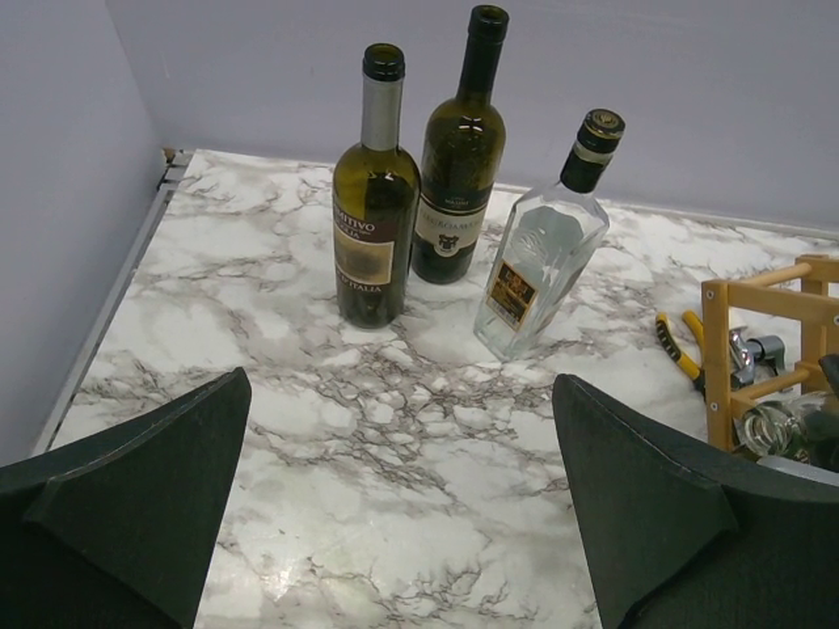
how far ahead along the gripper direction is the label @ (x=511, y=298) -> 24.3 centimetres.
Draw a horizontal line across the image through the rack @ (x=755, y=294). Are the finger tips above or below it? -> Below.
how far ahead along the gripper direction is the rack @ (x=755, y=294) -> 19.8 centimetres.
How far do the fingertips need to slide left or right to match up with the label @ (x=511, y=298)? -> 8.9 centimetres right.
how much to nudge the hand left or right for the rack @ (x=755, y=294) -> 27.4 centimetres right.
